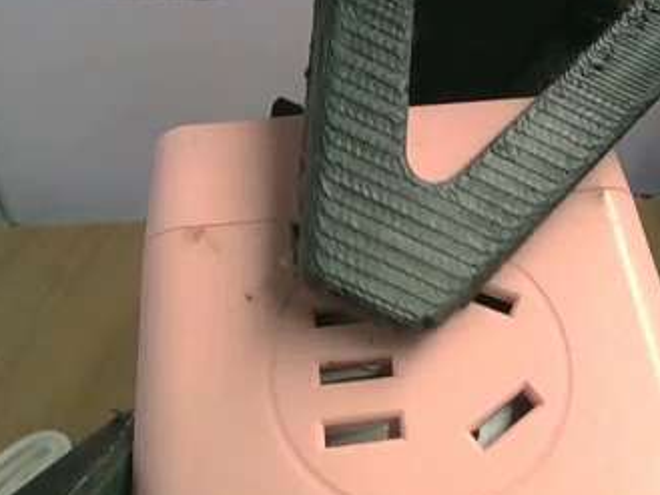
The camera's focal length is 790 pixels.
real distance pixel (542, 415) to pixel (472, 249) - 2 centimeters.
pixel (97, 425) depth (from camera) - 56 centimeters.
viewer distance to pixel (542, 415) - 8 centimeters.
pixel (472, 249) distance from viewpoint - 9 centimeters.
nearer item, pixel (27, 321) vs pixel (378, 491) - Pixel (378, 491).
